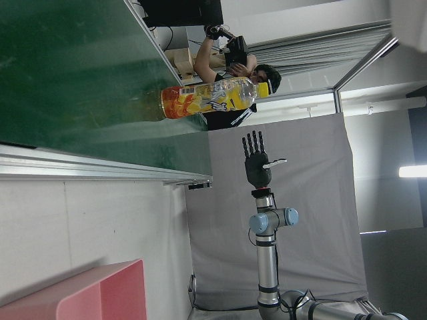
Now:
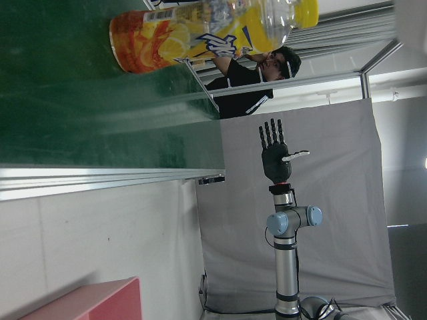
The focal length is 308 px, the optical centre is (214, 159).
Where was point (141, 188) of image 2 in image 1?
[139, 190]
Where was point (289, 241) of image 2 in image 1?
[269, 239]
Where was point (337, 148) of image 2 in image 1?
[313, 157]
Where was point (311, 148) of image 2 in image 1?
[290, 157]
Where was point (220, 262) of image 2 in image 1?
[208, 263]
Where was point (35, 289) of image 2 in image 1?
[63, 264]
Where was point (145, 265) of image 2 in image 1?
[143, 258]
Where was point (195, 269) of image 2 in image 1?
[184, 269]
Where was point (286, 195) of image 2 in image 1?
[267, 199]
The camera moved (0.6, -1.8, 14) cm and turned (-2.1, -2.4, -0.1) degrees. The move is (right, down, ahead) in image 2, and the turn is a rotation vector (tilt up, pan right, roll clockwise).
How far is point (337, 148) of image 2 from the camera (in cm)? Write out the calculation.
Match in image 1: (313, 157)
Lens distortion: small
Corrected for the turn = (313, 157) rotated by (2.1, 2.4, 0.1) degrees = (328, 146)
Disparity in x = 328 - 337 = -9 px, too small to triangulate
Depth by eye ≈ 153.1 cm
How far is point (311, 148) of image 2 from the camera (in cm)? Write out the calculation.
Match in image 1: (290, 157)
Lens distortion: small
Corrected for the turn = (290, 157) rotated by (2.1, 2.4, 0.1) degrees = (304, 146)
Disparity in x = 304 - 311 = -7 px, too small to triangulate
Depth by eye ≈ 154.9 cm
